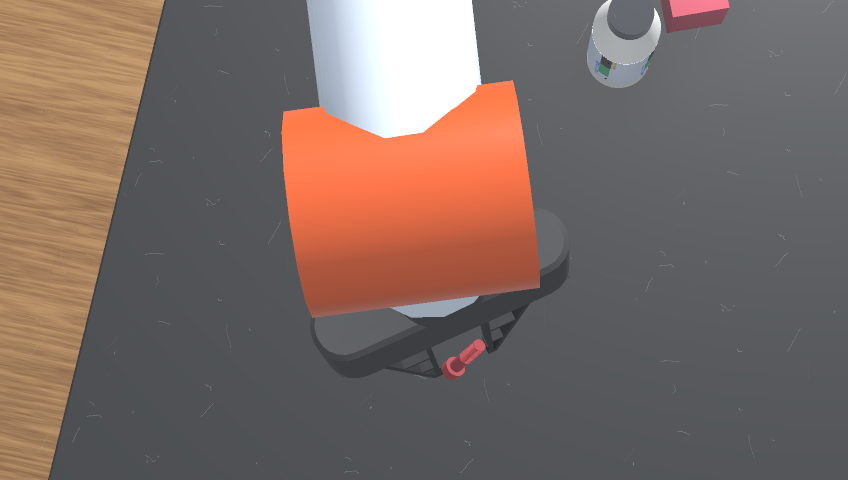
The bolt located at <459, 362> is how far from the camera?
Answer: 91cm
Give the 3D distance separating pixel <107, 397> and the bottle located at <623, 41>.
Answer: 44cm
Farther one, pixel <48, 191> or the bottle located at <623, 41>?
Answer: pixel <48, 191>
Which of these two is further from the camera: pixel <519, 255>, pixel <21, 322>?
Answer: pixel <21, 322>
Along the viewing direction, how far away is pixel <223, 296>?
Answer: 111cm
